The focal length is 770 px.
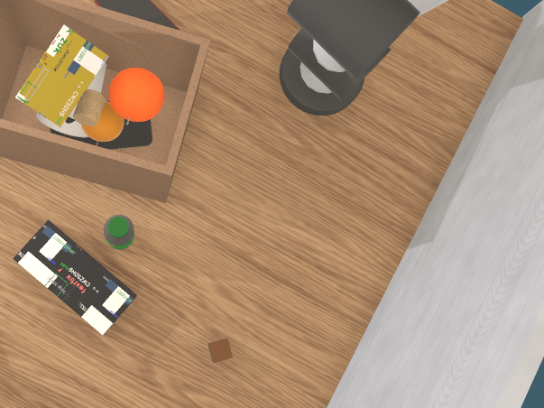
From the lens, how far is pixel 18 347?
1.152 m

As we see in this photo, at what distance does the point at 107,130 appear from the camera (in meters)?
1.097

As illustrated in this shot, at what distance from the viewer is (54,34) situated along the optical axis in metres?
1.149

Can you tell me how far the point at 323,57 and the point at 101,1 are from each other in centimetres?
41.8

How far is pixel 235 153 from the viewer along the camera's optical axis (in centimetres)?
126.2

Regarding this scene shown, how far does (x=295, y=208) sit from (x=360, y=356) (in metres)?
0.256

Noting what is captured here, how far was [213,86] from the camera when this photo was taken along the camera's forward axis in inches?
50.16

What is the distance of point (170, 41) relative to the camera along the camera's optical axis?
1.068 m

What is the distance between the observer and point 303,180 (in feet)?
4.180

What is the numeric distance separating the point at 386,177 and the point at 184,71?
1.263ft

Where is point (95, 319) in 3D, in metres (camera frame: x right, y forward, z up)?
(-0.267, 1.140, -0.175)

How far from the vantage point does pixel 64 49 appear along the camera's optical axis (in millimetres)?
988

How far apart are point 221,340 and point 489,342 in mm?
485

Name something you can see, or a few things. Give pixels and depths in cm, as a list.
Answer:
- cube (220, 350): 117.5 cm
- box (75, 277): 114.5 cm
- cylinder (89, 107): 105.5 cm

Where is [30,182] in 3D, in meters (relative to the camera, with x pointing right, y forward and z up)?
(-0.384, 1.196, 0.034)
